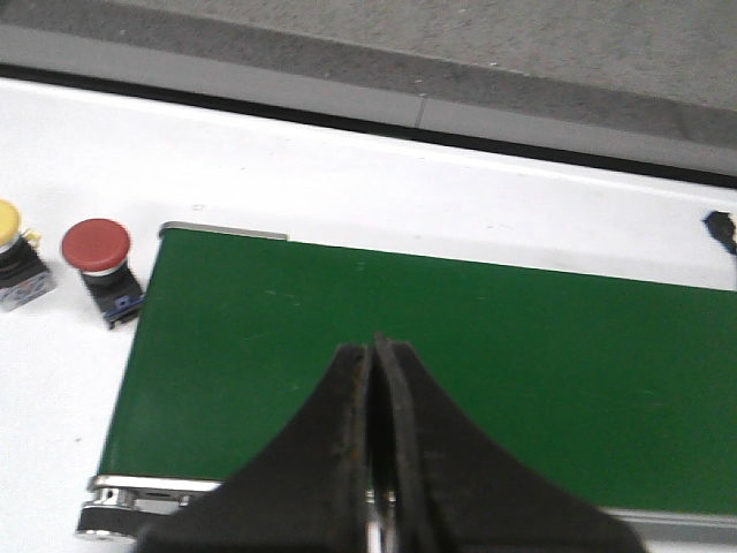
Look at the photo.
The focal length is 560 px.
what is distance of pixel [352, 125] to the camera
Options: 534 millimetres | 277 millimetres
534 millimetres
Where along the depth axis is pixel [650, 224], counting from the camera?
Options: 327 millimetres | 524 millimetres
524 millimetres
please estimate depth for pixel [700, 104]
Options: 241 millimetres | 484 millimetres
484 millimetres
